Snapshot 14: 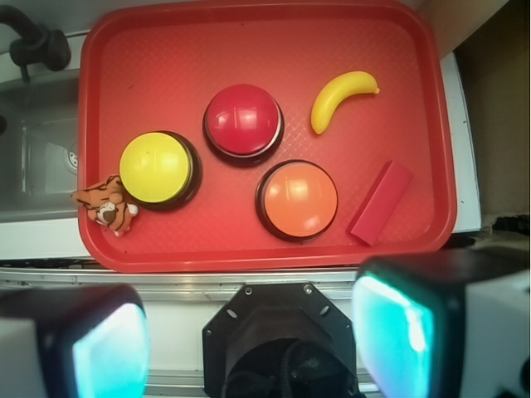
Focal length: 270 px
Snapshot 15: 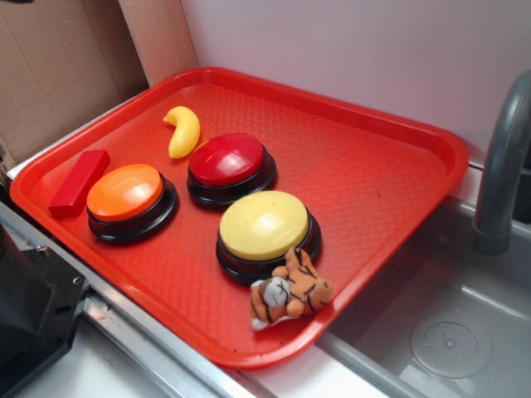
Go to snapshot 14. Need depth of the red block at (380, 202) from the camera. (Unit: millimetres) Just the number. 293
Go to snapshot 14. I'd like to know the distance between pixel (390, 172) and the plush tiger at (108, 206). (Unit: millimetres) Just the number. 306
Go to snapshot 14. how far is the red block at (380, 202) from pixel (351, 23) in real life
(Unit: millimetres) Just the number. 219
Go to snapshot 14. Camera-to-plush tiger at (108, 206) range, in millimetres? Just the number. 288
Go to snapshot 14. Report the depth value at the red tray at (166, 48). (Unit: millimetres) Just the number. 313
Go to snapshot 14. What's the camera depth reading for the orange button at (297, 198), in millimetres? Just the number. 275
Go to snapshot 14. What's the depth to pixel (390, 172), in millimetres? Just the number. 293
